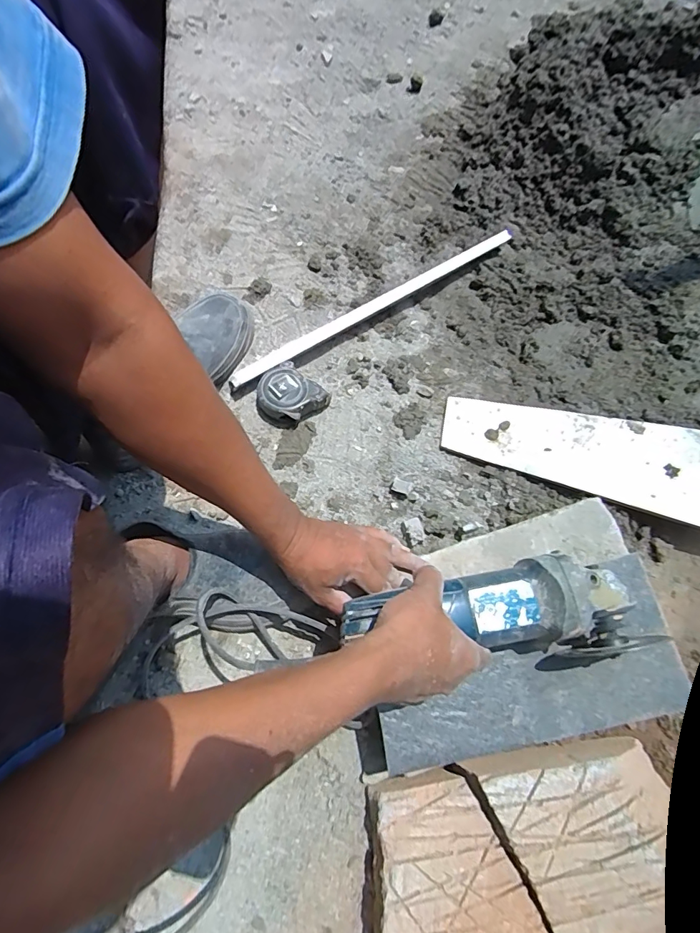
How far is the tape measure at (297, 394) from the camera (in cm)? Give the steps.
Endpoints: (264, 373), (318, 414)
Real span ≈ 8.9 cm
Apparent span = √((318 - 264)² + (414 - 373)²) = 68 px
Focal length ≈ 450 px
Distance from the camera = focal length × real span / apparent span = 450 × 8.9 / 68 = 58.9 cm
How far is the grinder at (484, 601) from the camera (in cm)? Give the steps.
Endpoints: (345, 607), (669, 636)
Real span ≈ 29.2 cm
Apparent span = √((669 - 345)² + (636 - 607)²) = 325 px
Distance from the camera = focal length × real span / apparent span = 450 × 29.2 / 325 = 40.4 cm
